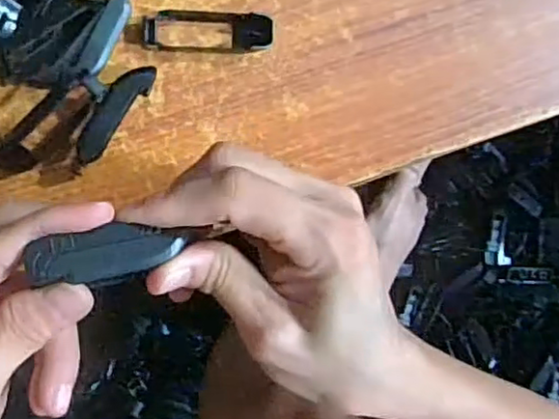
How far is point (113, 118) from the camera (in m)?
0.290
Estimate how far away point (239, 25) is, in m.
0.289
